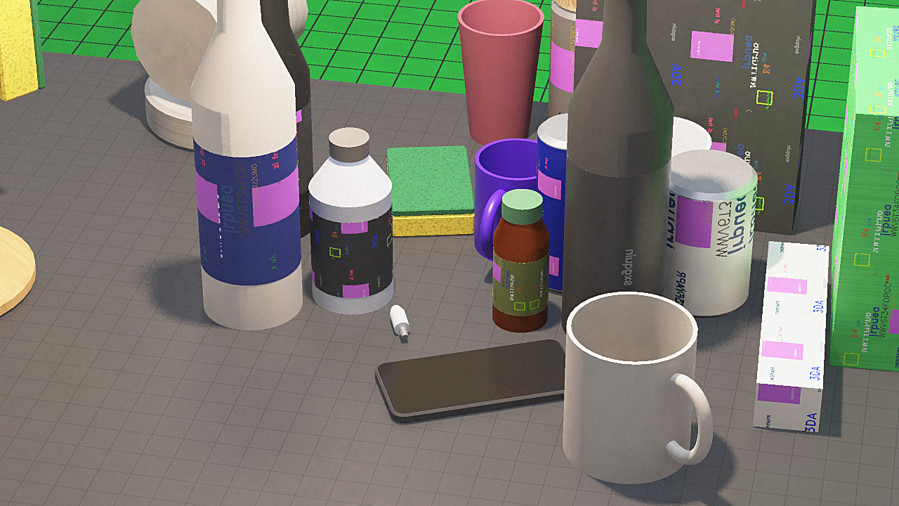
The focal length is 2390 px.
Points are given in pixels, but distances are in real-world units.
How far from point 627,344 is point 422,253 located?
266 mm

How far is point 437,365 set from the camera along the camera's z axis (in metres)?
1.748

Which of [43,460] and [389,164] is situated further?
[389,164]

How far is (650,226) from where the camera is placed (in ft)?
5.674

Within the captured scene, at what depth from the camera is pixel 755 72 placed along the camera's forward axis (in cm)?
185.1

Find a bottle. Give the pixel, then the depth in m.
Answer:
[520,263], 1.767 m

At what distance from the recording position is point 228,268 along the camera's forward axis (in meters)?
1.776

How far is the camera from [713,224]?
1768mm

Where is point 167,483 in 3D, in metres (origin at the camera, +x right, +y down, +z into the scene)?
(-0.194, 0.158, 1.641)

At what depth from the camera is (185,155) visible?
2.028 m

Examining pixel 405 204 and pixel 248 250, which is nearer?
pixel 248 250

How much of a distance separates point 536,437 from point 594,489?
0.071 metres

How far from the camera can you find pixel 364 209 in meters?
1.774

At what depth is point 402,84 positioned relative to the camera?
369.0 centimetres

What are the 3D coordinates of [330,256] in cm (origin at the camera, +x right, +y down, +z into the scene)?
(-9.0, 0.3, 179.8)

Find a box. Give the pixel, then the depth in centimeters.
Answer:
(792,338), 172.4 centimeters

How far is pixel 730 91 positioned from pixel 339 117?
1.265 ft

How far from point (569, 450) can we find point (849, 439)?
0.657 ft

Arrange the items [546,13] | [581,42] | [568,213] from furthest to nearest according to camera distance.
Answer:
1. [546,13]
2. [581,42]
3. [568,213]
